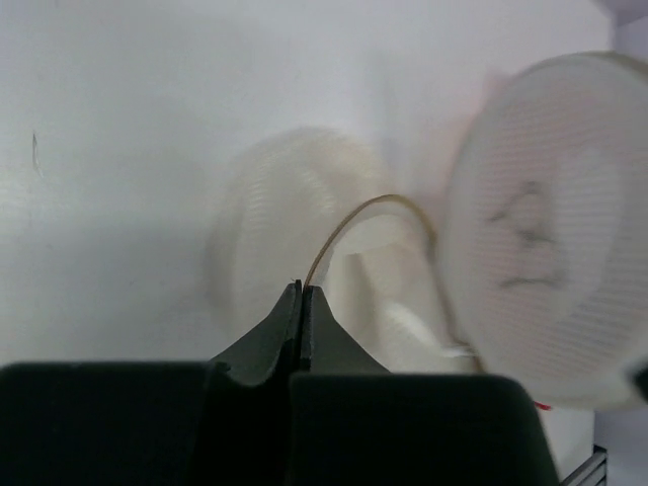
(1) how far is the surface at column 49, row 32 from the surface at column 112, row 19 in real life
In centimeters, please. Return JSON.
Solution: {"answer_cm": 3.0}
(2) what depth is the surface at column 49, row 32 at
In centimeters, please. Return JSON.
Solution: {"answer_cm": 18.0}
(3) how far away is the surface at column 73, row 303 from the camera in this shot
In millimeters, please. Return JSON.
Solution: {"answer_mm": 190}
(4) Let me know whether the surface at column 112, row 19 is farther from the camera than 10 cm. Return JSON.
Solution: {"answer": true}
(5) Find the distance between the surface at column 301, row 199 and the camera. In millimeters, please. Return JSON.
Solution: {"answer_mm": 269}
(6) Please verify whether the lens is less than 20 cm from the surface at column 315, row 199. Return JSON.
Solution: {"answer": false}
